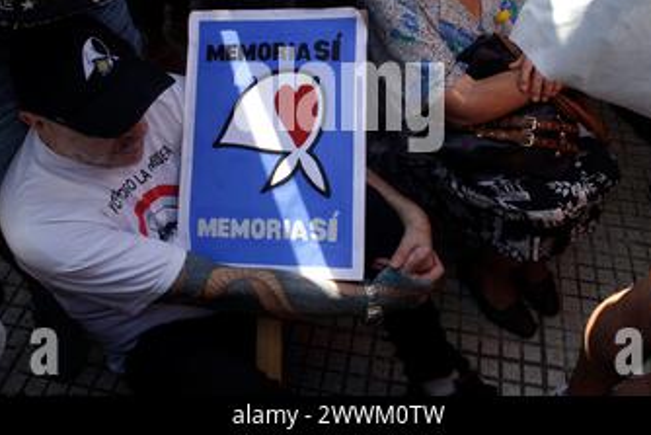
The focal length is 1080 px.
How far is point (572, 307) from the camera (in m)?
2.270
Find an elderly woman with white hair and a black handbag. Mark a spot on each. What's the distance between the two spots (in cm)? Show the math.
Elderly woman with white hair: at (441, 30), depth ≈ 213.4 cm
Black handbag: at (521, 127), depth ≈ 208.0 cm
Difference across the image ≈ 24.2 cm
Depth difference = 213.4 − 208.0 = 5.4 cm
Straight-line distance = √(difference across the image² + depth difference²) = √(24.2² + 5.4²) = 24.8 cm
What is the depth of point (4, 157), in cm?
186.7
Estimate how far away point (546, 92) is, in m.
2.058
